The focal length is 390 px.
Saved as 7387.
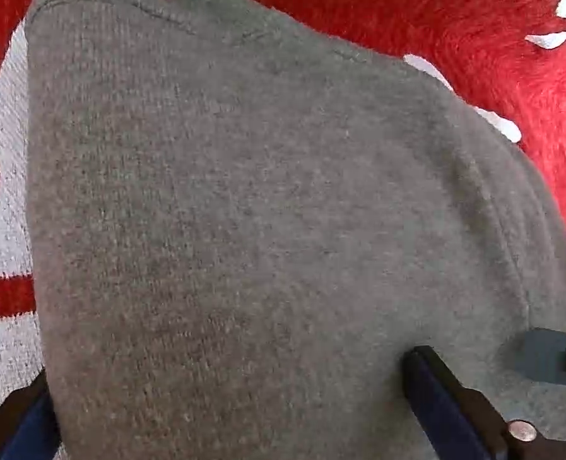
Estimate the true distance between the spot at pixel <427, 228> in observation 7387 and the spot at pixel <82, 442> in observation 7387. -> about 12.0 cm
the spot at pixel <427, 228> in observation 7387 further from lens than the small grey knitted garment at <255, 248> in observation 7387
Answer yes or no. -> yes
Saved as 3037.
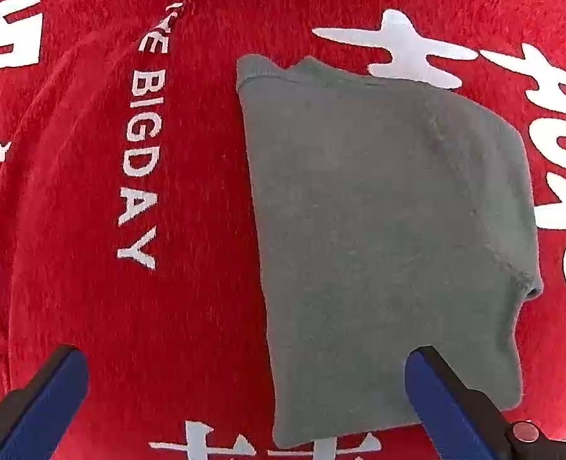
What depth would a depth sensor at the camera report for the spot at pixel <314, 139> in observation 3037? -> about 28.3 cm
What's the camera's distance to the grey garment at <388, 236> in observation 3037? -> about 26.7 cm
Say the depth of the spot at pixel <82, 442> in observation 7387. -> about 6.9 cm
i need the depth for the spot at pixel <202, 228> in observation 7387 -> about 8.8 cm
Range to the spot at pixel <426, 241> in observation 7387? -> about 12.6 cm
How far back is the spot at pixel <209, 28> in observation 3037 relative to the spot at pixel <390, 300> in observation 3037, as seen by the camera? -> about 10.0 cm
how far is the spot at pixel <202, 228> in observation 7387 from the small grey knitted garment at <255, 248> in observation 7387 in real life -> about 1.4 cm
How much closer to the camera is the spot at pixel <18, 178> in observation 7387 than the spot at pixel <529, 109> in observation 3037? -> 25.4 cm
